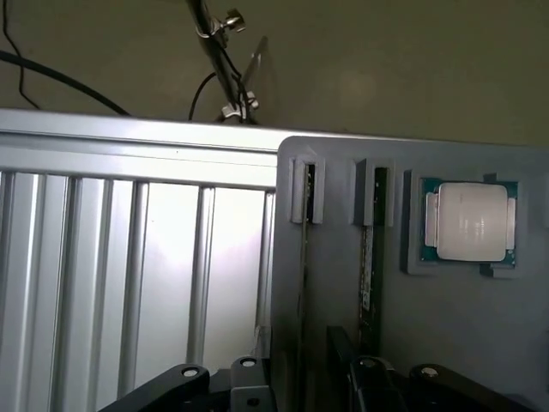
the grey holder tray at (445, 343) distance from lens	193 millimeters
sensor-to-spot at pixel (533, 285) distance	194 millimeters
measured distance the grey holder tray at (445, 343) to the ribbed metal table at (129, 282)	189 millimeters
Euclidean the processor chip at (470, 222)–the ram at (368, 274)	62 millimeters
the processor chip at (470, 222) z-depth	182 millimeters
